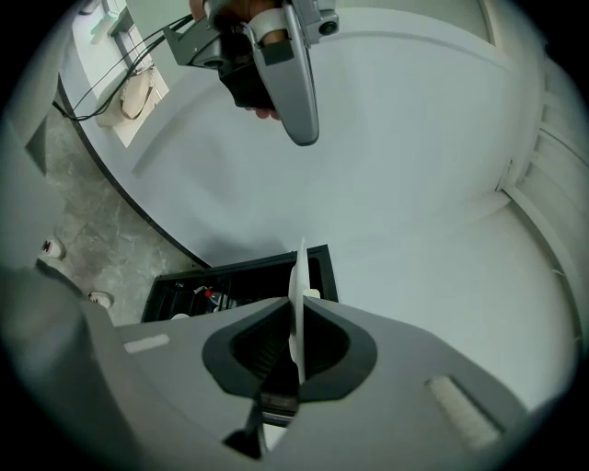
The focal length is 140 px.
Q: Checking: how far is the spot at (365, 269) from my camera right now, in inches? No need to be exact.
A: 27 inches
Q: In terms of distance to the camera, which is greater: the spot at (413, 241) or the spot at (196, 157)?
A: the spot at (413, 241)
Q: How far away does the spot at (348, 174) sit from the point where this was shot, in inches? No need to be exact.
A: 20 inches
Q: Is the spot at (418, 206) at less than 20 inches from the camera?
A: no
